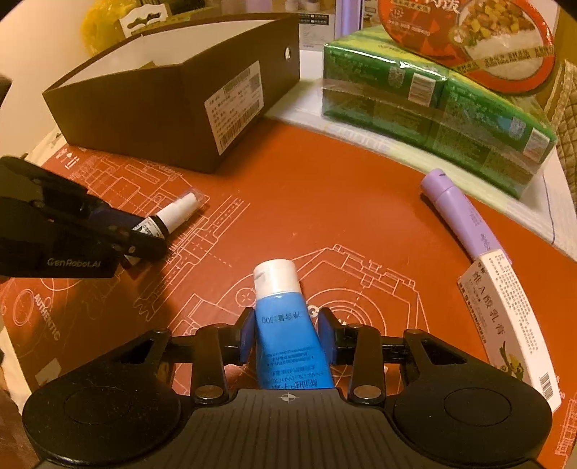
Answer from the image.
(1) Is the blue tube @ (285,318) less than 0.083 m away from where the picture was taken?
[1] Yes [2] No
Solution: 2
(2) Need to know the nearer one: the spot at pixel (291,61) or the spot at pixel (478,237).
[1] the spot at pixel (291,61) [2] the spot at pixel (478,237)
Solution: 2
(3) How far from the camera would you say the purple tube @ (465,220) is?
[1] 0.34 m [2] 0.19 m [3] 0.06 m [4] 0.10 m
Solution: 2
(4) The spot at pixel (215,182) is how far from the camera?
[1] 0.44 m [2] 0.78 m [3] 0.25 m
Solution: 3
